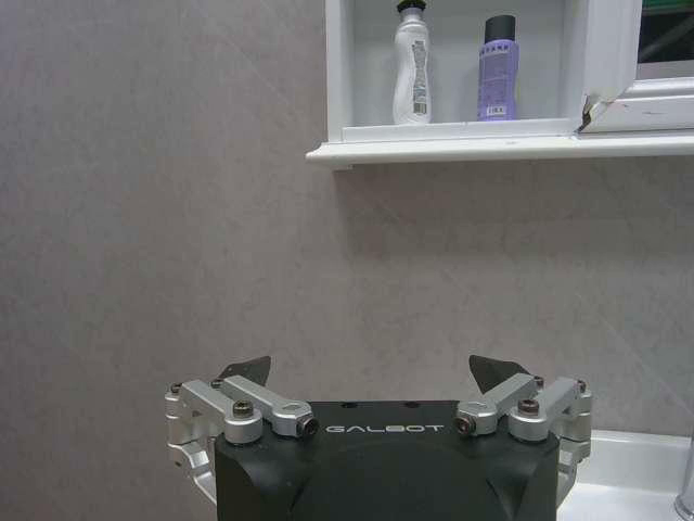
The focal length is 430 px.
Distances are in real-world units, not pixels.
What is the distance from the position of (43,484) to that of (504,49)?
1033 mm

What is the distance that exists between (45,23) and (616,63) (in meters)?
0.786

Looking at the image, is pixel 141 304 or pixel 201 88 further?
pixel 141 304

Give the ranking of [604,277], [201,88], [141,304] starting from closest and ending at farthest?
[604,277]
[201,88]
[141,304]

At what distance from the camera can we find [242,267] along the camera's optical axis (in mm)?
646

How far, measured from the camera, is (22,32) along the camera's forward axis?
0.653 meters

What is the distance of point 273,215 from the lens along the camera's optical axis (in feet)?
2.050

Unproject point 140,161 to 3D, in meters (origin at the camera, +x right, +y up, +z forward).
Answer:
(-0.324, 0.162, 0.651)

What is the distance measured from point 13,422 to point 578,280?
0.981 m

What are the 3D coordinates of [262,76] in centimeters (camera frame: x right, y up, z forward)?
(-12.4, 26.9, 60.0)

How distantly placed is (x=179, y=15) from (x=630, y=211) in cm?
67.3

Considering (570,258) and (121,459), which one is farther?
(121,459)

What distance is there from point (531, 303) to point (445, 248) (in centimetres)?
13.8

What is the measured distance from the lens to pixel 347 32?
517 mm

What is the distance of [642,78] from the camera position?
457mm

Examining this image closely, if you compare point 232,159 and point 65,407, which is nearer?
point 232,159

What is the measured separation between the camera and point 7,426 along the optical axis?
30.43 inches

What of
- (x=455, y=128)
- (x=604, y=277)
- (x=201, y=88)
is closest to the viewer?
(x=455, y=128)

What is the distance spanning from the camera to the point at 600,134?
431mm

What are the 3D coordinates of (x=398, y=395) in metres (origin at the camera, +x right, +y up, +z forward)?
(0.072, -0.193, 0.631)

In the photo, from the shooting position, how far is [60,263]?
2.302 feet

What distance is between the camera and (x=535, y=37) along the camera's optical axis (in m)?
0.531

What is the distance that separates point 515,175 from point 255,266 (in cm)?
38.8
